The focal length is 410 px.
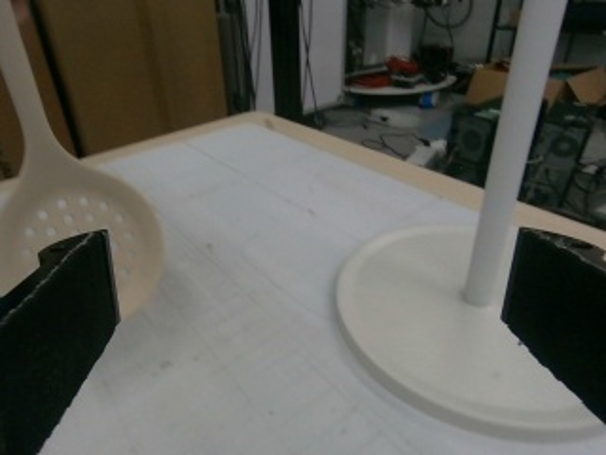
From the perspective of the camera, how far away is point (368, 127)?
2.592 meters

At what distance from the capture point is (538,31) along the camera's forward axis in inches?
8.63

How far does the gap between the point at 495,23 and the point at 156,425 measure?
3.357m

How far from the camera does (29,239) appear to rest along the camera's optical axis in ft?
0.748

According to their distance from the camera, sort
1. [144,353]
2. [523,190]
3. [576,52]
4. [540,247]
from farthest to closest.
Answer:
[576,52]
[523,190]
[144,353]
[540,247]

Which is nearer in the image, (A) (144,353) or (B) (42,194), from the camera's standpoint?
(B) (42,194)

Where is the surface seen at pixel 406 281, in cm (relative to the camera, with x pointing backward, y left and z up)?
(-33.3, -8.0, -4.3)

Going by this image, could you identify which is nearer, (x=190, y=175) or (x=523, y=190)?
(x=190, y=175)

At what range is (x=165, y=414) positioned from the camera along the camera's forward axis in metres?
0.247

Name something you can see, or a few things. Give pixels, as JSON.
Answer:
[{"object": "perforated bowl", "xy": [76, 228]}]

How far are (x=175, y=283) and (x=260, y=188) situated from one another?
19.1 cm

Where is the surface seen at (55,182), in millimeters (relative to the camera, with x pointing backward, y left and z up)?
(-229, 146, 26)

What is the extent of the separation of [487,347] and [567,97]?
94.86 inches

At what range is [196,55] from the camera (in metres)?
1.931

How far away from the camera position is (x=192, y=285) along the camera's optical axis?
352mm

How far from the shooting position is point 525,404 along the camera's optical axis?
23.9 cm

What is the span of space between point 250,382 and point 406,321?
116mm

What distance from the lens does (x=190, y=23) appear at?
1.855 m
